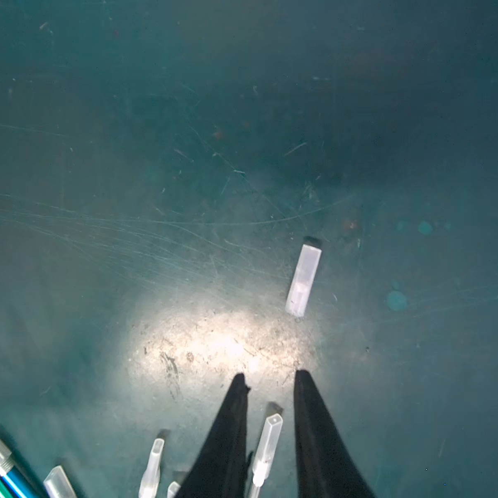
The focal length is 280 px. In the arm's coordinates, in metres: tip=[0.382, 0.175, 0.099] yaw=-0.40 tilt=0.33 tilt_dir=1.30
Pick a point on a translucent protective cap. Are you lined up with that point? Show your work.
Translucent protective cap: pixel (271, 431)
Where the gripper would land: (272, 299)
Gap right in the image ≈ -0.001 m
Gap up in the image ≈ -0.088 m
Image right, in the arm's axes = (cos(yaw), sin(yaw)) = (cos(-0.40), sin(-0.40)) = (0.921, -0.389)
Image up, in the arm's axes = (-sin(yaw), cos(yaw)) = (0.389, 0.921)
Move = gap right × image right + gap up × image up = -0.001 × (0.921, -0.389) + (-0.088) × (0.389, 0.921) = (-0.035, -0.081) m
New position = tip + move = (0.382, 0.175) + (-0.035, -0.081) = (0.347, 0.094) m
Distance to move = √((-0.035)² + (-0.081)²) = 0.088 m
Lined up (within 0.02 m)? 0.088 ≥ 0.02, so no
